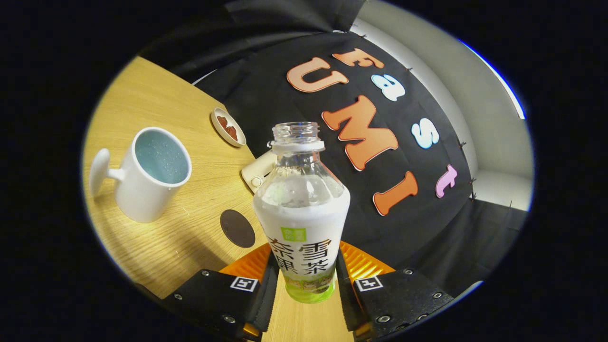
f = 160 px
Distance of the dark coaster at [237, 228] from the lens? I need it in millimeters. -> Approx. 272mm.
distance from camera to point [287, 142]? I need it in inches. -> Approx. 3.3in.
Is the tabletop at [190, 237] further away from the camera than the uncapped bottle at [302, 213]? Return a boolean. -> True
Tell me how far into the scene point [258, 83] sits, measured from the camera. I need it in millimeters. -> Approx. 683mm.
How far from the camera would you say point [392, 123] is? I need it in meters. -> Approx. 0.693m.
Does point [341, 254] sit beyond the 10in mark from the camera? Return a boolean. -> False
